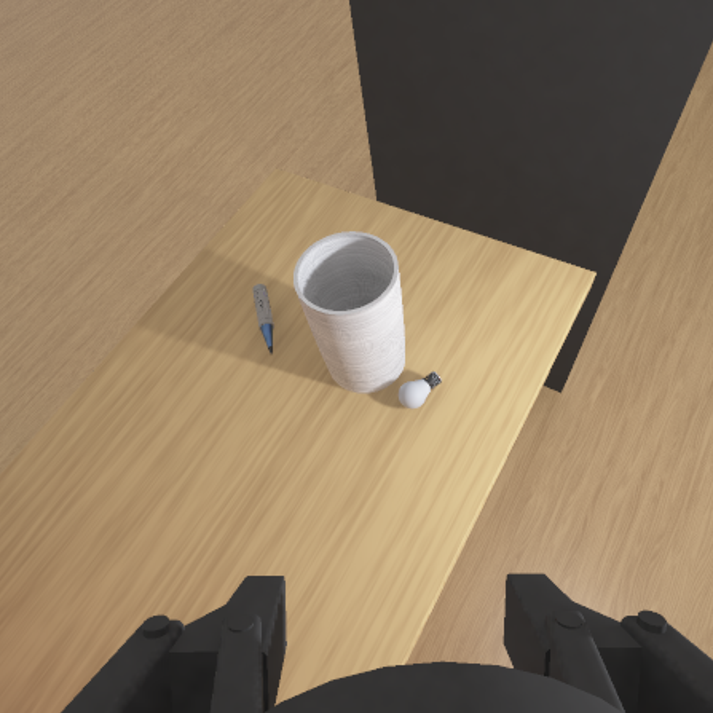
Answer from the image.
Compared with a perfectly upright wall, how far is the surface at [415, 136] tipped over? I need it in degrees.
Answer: 0
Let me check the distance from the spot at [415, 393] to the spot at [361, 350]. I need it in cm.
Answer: 8.7
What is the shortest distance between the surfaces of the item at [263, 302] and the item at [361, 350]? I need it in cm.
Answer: 6.8
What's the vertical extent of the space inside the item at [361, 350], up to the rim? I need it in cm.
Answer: 15.7
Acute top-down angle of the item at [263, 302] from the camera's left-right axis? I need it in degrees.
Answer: 77
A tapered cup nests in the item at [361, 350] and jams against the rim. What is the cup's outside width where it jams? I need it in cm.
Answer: 9.3
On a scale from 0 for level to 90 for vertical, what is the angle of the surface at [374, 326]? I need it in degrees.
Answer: 90
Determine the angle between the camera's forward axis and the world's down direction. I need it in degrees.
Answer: 32
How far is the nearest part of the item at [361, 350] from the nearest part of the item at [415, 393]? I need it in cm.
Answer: 1.7
